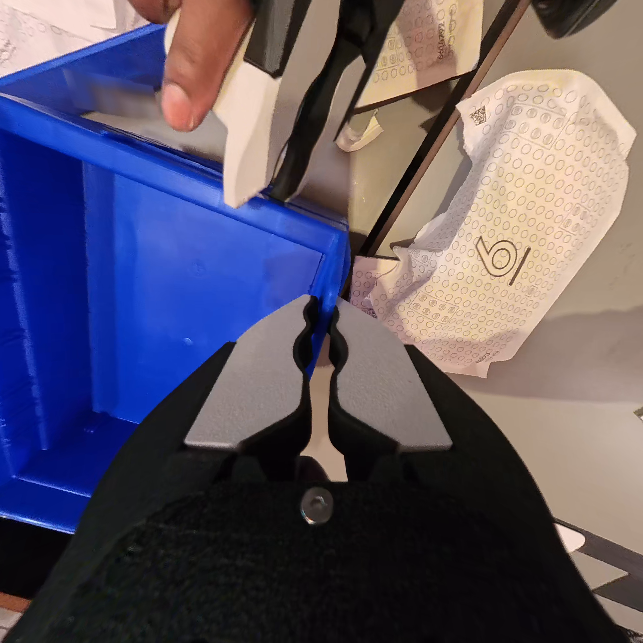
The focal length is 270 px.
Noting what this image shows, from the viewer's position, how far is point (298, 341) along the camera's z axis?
0.096 m

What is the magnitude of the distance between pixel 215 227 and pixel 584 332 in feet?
1.247

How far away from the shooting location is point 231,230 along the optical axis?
0.214 meters

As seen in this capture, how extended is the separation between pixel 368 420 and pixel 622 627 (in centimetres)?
99.8

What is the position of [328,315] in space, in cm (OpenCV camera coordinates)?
(0.3, -0.3, 12.4)

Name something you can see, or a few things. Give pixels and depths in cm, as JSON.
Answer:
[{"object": "blue plastic bin", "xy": [174, 278], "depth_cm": 23.4}, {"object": "grey tabletop", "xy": [521, 435], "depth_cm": 35.0}]

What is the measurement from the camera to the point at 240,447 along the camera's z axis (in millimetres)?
62

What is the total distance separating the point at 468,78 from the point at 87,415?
20.41 inches

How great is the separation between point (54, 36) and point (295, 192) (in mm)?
252

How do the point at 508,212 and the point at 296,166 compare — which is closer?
the point at 296,166

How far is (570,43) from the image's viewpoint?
192 millimetres

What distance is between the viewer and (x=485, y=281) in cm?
21.1

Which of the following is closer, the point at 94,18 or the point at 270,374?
the point at 270,374

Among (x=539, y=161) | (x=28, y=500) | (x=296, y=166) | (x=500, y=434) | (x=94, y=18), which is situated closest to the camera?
(x=500, y=434)

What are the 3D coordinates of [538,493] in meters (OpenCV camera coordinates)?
(0.044, 0.035, 0.055)

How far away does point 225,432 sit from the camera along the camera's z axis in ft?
0.214

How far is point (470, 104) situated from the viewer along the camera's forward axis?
0.190 meters

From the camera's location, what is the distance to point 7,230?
0.566 feet
